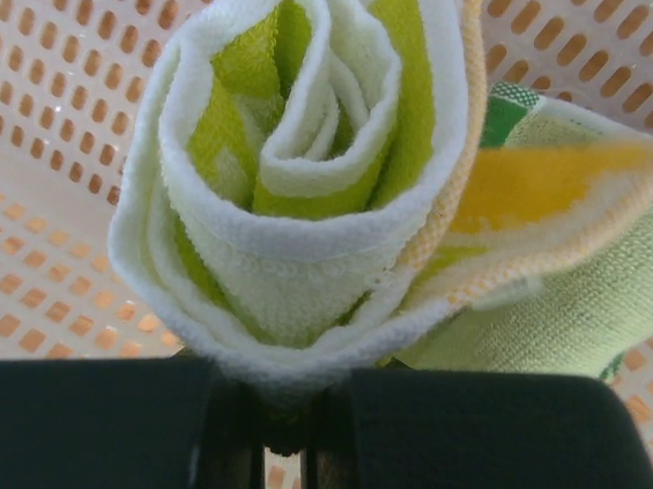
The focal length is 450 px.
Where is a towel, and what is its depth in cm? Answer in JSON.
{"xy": [314, 210], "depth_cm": 8.4}
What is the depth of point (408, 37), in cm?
8.5
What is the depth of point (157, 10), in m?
0.159
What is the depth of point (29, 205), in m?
0.202
